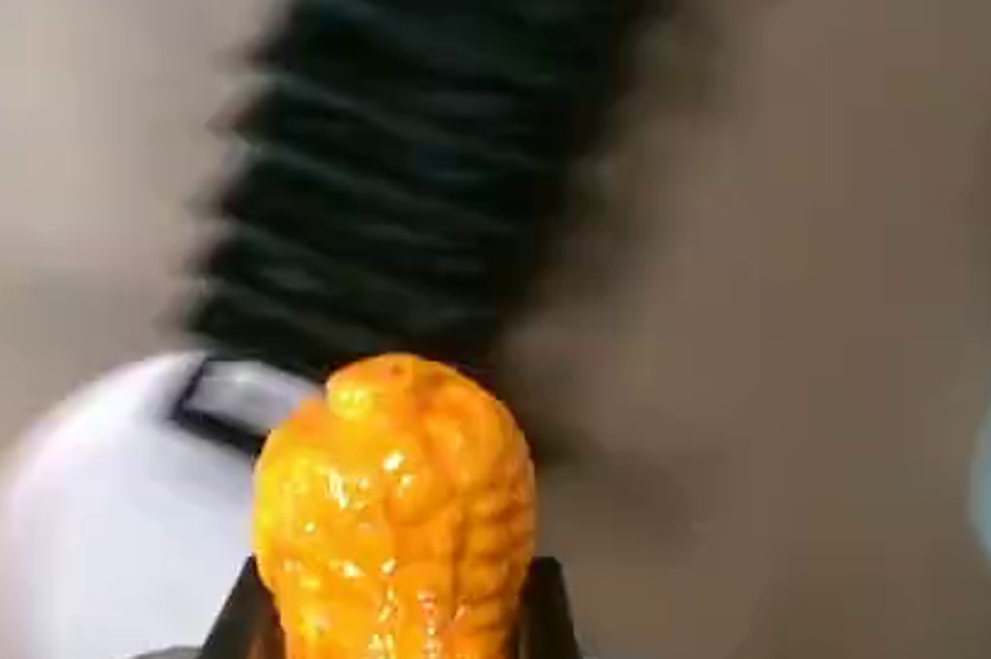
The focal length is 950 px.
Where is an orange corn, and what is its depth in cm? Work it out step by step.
Location: (394, 484)
Opposite edges: (277, 601), (516, 601)
Size in pixels = 516 - 277 = 239 px
Actual size ≈ 3.3 cm
Depth = focal length * actual size / size in pixels = 950 * 3.3 / 239 = 13.1 cm
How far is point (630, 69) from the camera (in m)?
0.353
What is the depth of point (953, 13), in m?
0.330
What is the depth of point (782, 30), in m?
0.340
